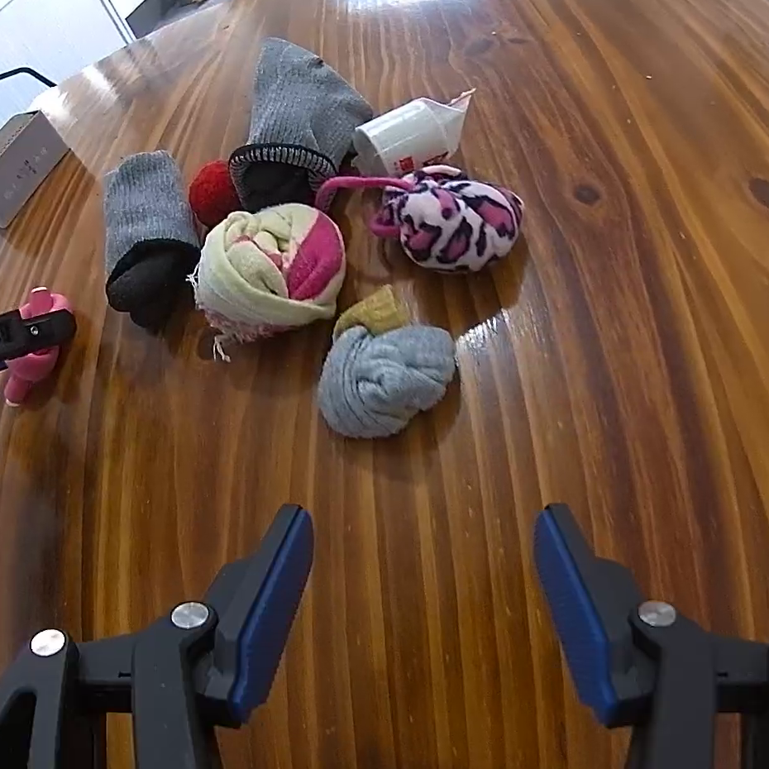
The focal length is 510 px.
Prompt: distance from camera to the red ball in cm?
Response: ~23.8cm.

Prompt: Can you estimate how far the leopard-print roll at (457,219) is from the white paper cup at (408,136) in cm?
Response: ~7.2cm.

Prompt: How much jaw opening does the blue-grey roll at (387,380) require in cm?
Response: ~4.4cm.

